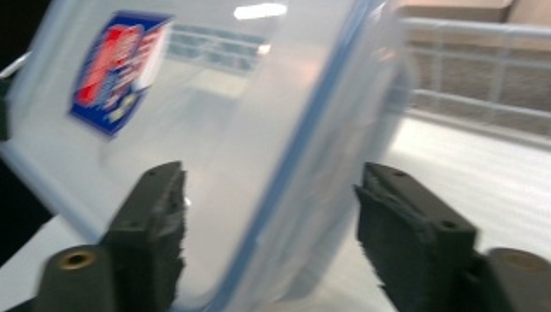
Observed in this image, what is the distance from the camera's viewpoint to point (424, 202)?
8.6 centimetres

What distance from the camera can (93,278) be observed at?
2.35 inches

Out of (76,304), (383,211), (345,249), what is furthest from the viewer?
(345,249)

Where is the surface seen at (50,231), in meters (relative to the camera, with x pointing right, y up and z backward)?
(-0.319, -0.108, -0.499)

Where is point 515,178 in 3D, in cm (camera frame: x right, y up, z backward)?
(23.7, -2.3, -39.4)

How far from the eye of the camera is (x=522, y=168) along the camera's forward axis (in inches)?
15.74

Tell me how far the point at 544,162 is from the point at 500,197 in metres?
0.062

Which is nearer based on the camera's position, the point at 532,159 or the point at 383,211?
the point at 383,211

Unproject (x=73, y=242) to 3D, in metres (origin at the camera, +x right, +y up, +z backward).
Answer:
(-0.273, -0.116, -0.477)

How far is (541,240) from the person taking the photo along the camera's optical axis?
1.140ft

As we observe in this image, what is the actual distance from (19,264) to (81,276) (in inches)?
21.05

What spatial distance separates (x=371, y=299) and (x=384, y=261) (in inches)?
10.37

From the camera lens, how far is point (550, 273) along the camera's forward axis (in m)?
0.071

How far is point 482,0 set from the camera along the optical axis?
1570 mm

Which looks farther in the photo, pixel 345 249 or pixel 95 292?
pixel 345 249

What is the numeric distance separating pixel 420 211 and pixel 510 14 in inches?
70.07

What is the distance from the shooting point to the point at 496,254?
0.247 ft

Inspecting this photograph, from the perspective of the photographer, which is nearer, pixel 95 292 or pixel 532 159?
pixel 95 292

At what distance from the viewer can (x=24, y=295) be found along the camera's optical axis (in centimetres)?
43.6

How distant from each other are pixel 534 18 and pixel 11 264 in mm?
1788

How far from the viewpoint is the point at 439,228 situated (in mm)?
76

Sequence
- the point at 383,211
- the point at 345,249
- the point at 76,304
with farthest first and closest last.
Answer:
1. the point at 345,249
2. the point at 383,211
3. the point at 76,304
